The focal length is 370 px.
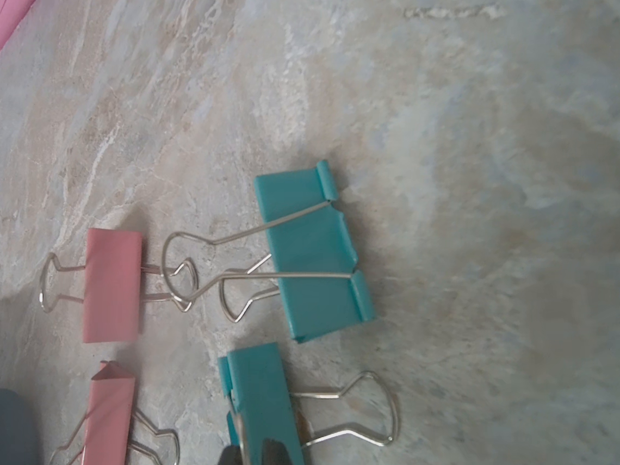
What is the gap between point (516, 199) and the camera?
10.3 cm

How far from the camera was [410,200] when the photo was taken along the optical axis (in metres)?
0.12

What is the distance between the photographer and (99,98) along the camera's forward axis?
21.5 cm

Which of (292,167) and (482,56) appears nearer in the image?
(482,56)

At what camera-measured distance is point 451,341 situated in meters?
0.10

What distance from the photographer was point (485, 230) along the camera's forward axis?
0.344 feet

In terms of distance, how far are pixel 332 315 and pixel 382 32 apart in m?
0.09

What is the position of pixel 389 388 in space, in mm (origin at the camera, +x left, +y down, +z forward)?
(-23, 43, 111)

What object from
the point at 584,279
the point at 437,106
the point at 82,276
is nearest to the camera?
the point at 584,279

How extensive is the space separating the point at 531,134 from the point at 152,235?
154mm

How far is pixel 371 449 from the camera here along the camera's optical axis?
0.365 feet

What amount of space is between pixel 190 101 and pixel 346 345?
0.13 metres

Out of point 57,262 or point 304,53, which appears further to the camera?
point 57,262

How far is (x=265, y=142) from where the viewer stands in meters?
0.14

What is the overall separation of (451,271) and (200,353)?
0.334ft

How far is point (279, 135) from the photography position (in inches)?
5.61

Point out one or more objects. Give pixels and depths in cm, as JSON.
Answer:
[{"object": "tabletop", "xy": [481, 188], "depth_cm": 10.7}, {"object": "teal binder clip", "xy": [266, 402], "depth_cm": 11.6}]

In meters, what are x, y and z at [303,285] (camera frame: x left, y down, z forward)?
(0.003, 0.015, 0.110)
